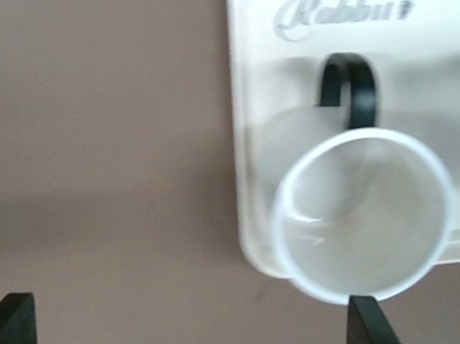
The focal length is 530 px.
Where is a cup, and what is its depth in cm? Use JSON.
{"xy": [358, 194], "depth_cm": 35.5}
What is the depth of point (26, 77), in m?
0.323
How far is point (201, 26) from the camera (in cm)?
32.5
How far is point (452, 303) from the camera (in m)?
0.387
